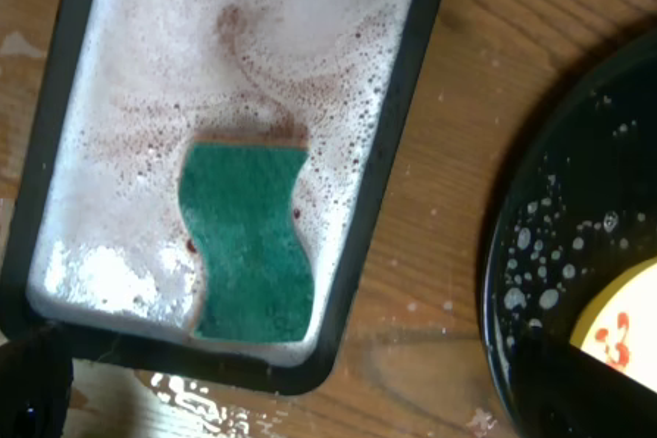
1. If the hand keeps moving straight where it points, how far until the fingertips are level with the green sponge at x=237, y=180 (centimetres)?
17.7 centimetres.
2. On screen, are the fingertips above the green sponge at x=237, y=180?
No.
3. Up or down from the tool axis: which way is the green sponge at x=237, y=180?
Down.
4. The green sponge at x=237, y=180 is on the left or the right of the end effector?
Left.
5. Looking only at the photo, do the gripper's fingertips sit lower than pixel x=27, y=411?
No.
